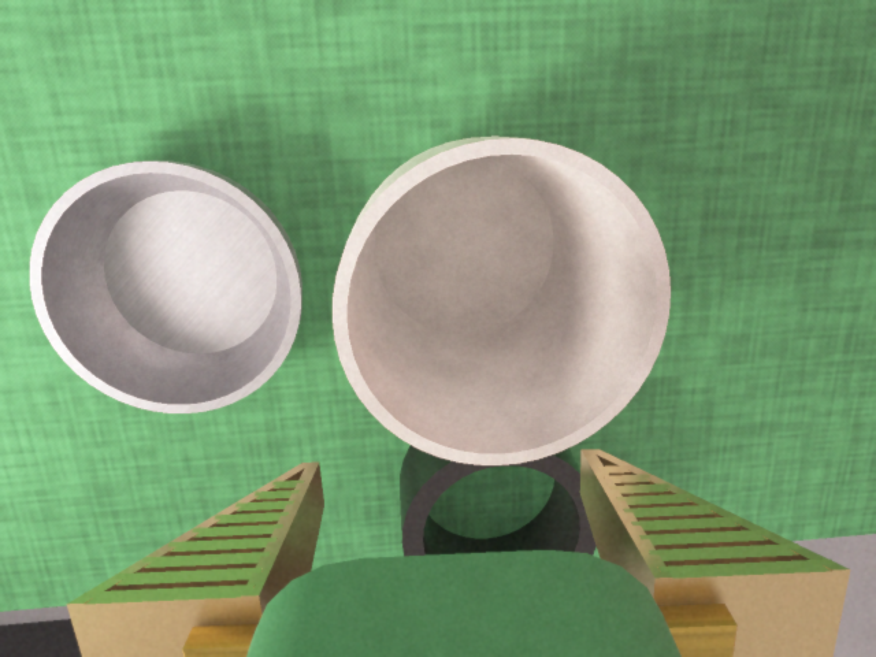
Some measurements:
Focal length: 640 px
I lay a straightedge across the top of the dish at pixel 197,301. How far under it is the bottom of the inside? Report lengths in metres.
0.03

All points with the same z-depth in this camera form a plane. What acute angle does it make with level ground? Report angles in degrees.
19

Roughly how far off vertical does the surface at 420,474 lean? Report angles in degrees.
0

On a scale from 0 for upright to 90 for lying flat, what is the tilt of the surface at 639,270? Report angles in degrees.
1

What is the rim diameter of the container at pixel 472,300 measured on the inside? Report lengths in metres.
0.10

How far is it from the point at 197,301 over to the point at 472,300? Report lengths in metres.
0.13

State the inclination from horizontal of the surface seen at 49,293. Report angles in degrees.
87

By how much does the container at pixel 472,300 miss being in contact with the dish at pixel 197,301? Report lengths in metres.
0.02

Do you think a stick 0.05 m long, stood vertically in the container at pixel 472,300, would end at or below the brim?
yes

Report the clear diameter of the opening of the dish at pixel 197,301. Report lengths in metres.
0.10

